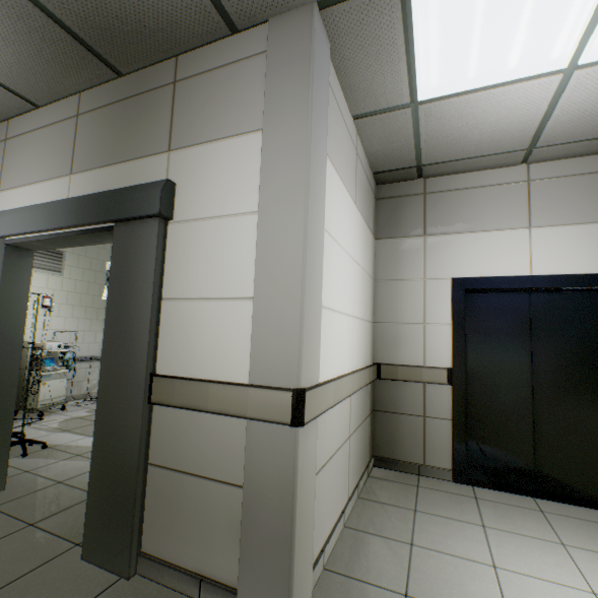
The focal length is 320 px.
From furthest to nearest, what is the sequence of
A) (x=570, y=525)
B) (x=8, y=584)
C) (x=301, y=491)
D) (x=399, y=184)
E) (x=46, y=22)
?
1. (x=399, y=184)
2. (x=570, y=525)
3. (x=46, y=22)
4. (x=8, y=584)
5. (x=301, y=491)

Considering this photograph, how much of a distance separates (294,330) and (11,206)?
2.93 m

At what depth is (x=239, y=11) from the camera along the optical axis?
6.35 feet

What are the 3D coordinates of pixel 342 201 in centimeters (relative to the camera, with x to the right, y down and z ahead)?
(34, -75, 251)

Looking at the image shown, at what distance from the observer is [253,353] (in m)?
1.74

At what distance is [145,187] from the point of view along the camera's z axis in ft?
6.89

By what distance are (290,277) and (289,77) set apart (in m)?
1.15

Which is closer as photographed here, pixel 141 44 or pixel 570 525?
pixel 141 44

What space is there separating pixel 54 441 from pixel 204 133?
4174mm

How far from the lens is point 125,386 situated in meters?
1.99

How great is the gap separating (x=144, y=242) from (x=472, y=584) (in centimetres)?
287

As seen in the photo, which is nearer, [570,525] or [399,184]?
[570,525]

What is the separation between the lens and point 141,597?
169 cm

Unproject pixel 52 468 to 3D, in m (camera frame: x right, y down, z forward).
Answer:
(-2.47, 1.70, 3.21)

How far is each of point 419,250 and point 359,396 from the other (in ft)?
5.92

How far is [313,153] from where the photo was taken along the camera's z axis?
181cm

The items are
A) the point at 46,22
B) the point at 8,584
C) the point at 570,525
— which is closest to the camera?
the point at 8,584

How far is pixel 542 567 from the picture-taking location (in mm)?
2068

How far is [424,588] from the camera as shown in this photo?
1844 millimetres

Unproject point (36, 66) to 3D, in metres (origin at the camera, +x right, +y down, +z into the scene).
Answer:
(-1.92, -1.69, 2.39)

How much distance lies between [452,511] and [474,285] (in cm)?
213

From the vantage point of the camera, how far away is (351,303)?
2779mm

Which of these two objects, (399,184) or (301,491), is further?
(399,184)
